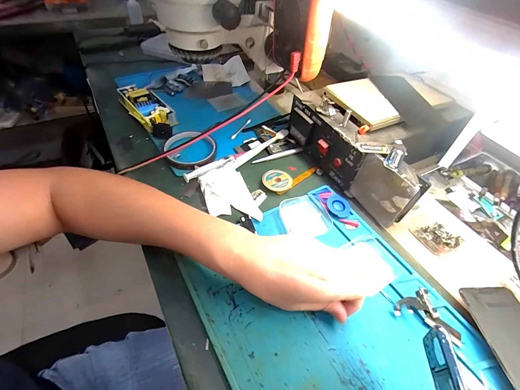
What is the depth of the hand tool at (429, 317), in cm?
28.9
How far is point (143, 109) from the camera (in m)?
0.484
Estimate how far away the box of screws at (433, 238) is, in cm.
36.7
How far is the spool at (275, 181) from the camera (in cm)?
41.6
